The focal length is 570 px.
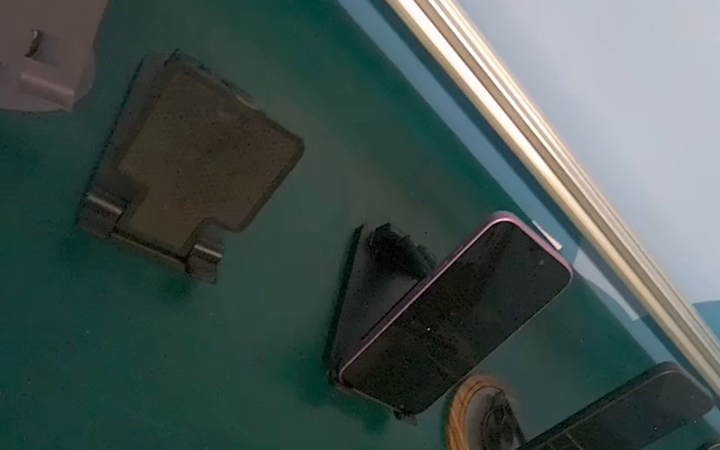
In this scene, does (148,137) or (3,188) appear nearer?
(148,137)

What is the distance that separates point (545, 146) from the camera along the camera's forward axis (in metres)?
0.47

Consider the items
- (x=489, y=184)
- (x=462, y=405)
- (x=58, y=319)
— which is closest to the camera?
(x=58, y=319)

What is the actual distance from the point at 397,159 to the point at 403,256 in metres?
0.10

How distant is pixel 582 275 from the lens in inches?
23.59

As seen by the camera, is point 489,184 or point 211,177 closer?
point 211,177

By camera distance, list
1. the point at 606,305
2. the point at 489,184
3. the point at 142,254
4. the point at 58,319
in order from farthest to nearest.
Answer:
the point at 606,305, the point at 489,184, the point at 142,254, the point at 58,319

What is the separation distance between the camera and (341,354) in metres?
0.38

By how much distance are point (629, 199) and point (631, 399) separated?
26.5cm

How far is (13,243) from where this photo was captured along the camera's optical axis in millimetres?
306

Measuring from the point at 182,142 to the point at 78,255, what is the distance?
80mm

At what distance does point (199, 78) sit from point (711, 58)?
1.237ft

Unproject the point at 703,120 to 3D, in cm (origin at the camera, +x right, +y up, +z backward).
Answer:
(29.4, 8.3, -45.0)

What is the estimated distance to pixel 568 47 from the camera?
46.0 cm

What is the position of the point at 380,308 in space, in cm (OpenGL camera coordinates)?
(1.7, -5.8, -40.8)

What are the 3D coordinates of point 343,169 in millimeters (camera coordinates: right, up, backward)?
(-8, 36, -444)

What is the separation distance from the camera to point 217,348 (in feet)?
1.12

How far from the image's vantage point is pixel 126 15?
15.12 inches

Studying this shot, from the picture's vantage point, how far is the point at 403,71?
1.731ft

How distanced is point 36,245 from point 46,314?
31 mm

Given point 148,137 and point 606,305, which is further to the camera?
point 606,305

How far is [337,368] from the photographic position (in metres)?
0.36

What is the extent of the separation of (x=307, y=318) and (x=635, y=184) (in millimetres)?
342
